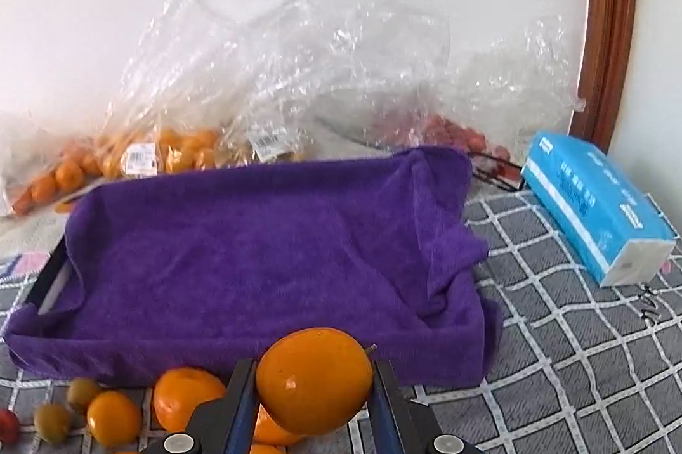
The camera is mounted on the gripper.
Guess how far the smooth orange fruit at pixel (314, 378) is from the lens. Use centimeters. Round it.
The smooth orange fruit at pixel (314, 378) is at a depth of 10 cm.
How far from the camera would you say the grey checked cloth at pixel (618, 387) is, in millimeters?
The grey checked cloth at pixel (618, 387) appears at a camera distance of 195 mm.
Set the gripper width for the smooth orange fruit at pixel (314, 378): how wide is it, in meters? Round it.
Width-wise, the smooth orange fruit at pixel (314, 378) comes in at 0.03 m.
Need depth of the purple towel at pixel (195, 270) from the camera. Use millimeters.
Relative to the camera, the purple towel at pixel (195, 270) sits at a depth of 305 mm.
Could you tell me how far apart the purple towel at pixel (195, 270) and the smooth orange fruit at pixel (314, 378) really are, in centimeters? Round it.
The direct distance between the purple towel at pixel (195, 270) and the smooth orange fruit at pixel (314, 378) works out to 23 cm.
